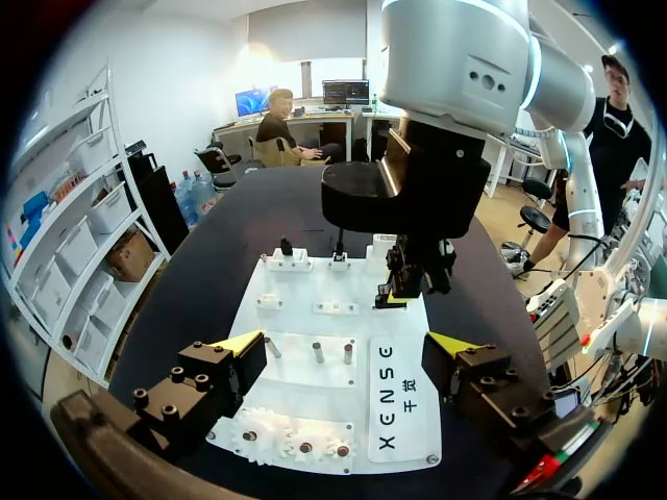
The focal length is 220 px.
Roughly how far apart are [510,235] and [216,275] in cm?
233.0

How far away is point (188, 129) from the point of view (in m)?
1.66

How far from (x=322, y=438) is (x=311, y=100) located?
3.42 m

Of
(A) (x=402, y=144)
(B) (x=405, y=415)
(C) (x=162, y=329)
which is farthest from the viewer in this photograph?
(C) (x=162, y=329)

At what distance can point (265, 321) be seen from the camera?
0.877ft

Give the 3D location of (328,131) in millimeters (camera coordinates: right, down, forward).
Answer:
(-180, -1494, 2366)

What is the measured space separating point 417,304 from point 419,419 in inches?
6.17

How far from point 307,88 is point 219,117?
1.30 m

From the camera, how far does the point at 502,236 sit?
1.69 metres

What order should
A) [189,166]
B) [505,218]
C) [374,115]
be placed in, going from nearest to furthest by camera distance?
[189,166], [505,218], [374,115]

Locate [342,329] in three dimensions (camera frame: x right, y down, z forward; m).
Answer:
(-0.002, 0.093, 0.261)

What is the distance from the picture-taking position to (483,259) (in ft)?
1.18

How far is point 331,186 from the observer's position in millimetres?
133

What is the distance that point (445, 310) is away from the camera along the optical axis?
280 millimetres

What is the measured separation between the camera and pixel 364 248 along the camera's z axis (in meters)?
0.38

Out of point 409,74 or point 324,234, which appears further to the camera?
point 324,234

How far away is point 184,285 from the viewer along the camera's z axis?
0.31 metres

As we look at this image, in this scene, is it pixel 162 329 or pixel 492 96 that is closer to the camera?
pixel 492 96

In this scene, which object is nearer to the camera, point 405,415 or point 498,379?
point 498,379

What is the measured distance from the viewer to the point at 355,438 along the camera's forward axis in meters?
0.16

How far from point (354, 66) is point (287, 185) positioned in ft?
9.72

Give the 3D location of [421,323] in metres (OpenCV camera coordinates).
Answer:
(0.102, 0.090, 0.265)

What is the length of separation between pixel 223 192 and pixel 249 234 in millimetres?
929
